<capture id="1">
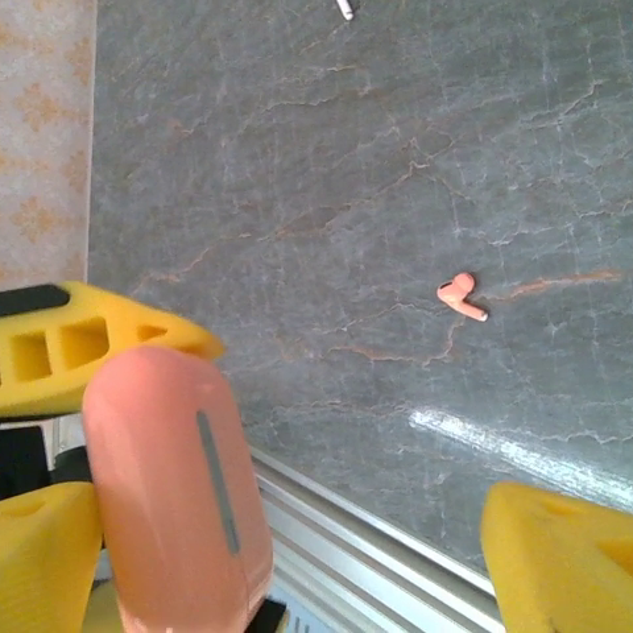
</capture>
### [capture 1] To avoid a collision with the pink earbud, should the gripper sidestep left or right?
left

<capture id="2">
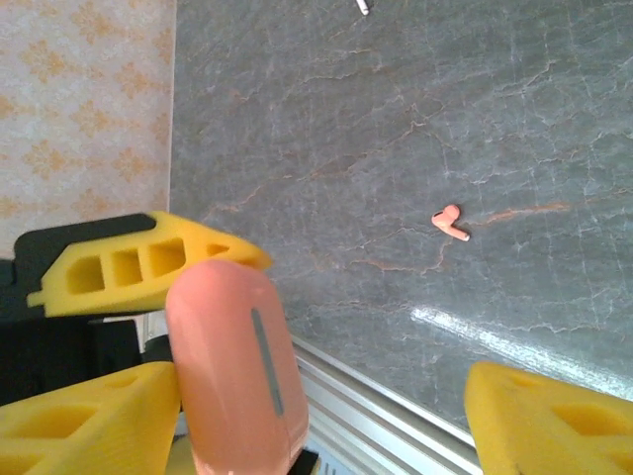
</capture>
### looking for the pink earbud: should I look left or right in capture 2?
right

